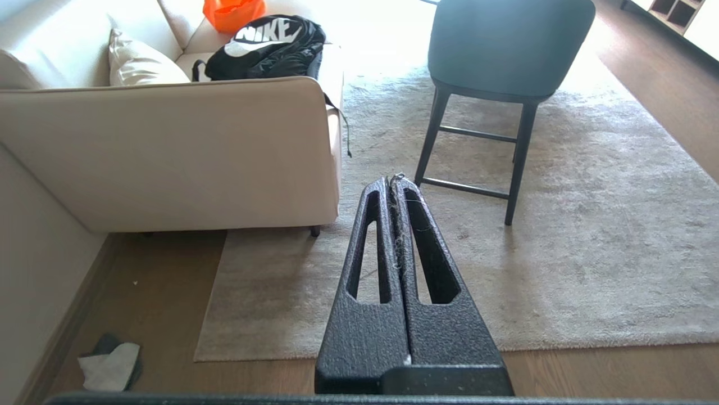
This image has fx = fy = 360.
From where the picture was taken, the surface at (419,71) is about 205.4cm away.
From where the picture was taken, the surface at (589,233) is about 129.8cm away.
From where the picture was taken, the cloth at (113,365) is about 103.4cm away.
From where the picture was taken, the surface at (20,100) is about 82.6cm away.
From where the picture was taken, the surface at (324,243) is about 130.5cm away.
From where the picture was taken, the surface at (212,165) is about 97.9cm away.
